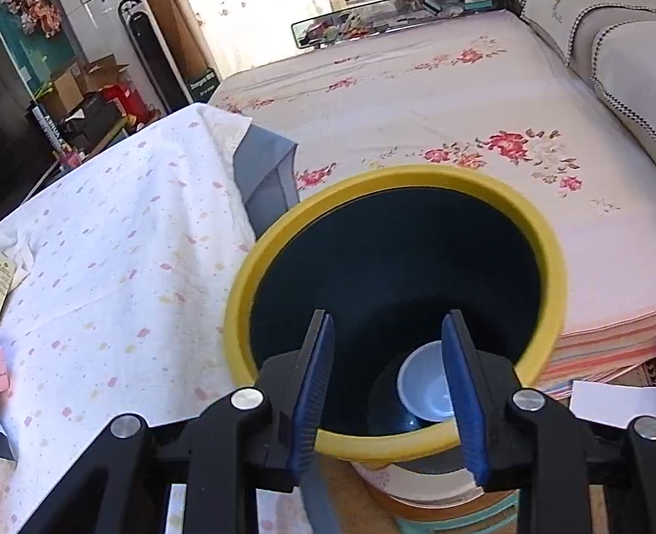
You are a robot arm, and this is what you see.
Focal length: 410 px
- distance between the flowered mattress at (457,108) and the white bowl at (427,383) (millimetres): 1134
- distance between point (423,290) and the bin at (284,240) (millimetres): 149
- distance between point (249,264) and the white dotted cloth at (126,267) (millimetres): 99
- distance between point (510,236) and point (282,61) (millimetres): 2327
